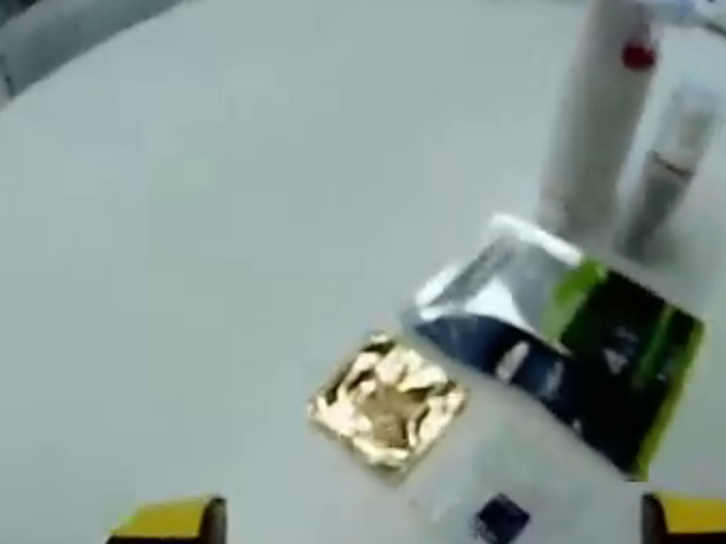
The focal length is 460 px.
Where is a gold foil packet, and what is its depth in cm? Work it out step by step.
Pixel: (390, 401)
Edges: (344, 365), (432, 444)
Apparent size = sqrt((432 - 344)^2 + (444 - 365)^2) = 118 px
Real size ≈ 6.1 cm
Distance = focal length * real size / apparent size = 460 * 6.1 / 118 = 23.8 cm
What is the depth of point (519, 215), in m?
0.307
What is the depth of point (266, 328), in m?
0.250
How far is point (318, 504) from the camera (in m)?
0.194
